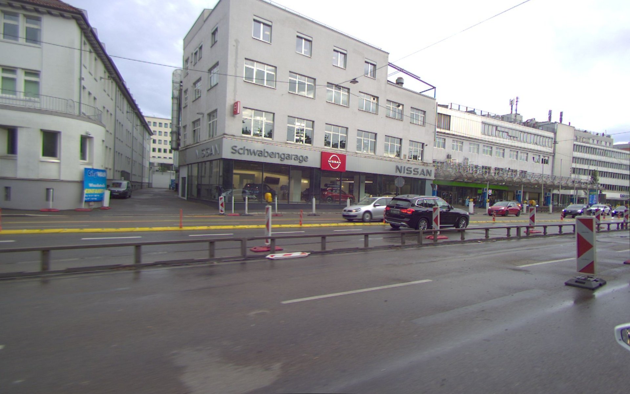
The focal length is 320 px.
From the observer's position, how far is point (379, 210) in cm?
1460

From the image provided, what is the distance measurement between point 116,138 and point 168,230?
3675 cm

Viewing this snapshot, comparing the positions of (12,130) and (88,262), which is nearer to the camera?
(88,262)

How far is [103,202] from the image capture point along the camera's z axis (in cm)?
2273

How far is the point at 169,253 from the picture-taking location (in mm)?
8575

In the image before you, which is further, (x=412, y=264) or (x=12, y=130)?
(x=12, y=130)

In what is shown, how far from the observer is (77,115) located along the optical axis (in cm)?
2507

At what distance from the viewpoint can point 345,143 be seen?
1303 inches

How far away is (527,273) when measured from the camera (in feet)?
22.0

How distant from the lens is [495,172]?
57243 mm

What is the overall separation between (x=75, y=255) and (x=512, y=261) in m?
10.8

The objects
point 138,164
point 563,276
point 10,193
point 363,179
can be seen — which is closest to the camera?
point 563,276

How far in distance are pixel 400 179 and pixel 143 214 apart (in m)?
21.7

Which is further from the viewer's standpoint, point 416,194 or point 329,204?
point 329,204

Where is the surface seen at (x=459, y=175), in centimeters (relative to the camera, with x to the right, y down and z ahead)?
(2191, -348, 4989)

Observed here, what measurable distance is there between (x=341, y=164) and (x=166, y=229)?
22464mm

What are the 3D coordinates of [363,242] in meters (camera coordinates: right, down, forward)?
(1.37, 1.25, 9.68)

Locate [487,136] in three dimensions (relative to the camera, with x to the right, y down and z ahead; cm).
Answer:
(3358, -1190, 6394)

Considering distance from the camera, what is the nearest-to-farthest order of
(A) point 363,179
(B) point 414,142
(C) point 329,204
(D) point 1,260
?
(D) point 1,260, (C) point 329,204, (A) point 363,179, (B) point 414,142

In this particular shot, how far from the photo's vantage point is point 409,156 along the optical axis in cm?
3943

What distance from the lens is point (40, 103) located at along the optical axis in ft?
76.3

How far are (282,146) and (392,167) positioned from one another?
572 inches

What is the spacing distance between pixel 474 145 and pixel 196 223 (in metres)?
61.0
